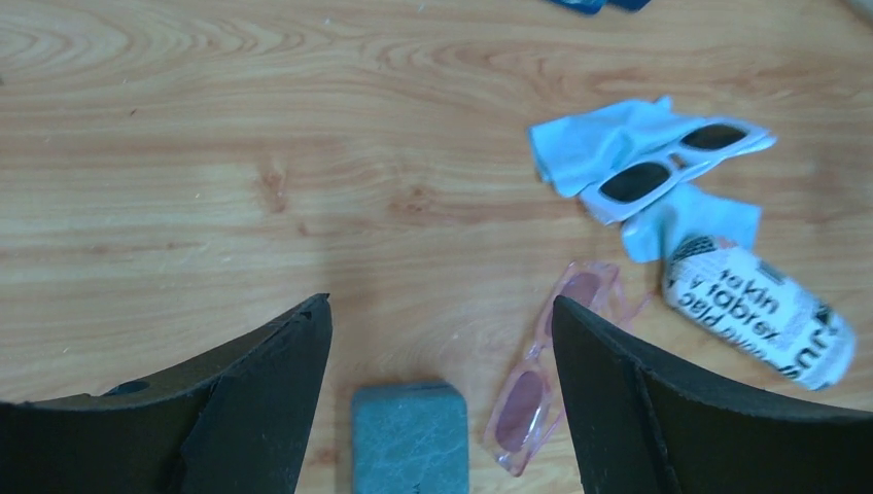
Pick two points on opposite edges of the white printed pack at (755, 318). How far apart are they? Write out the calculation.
Real size ≈ 6.0 cm
Endpoints: (737, 347), (783, 275)
Apparent size = √((783 - 737)² + (347 - 275)²) = 85 px
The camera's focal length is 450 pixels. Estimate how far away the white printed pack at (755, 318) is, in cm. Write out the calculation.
Depth = focal length × real size / apparent size = 450 × 6.0 / 85 = 31.8 cm
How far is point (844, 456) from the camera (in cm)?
4.6
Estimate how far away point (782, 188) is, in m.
0.363
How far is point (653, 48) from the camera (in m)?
0.345
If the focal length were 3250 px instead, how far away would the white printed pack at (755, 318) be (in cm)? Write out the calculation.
Depth = focal length × real size / apparent size = 3250 × 6.0 / 85 = 229.4 cm
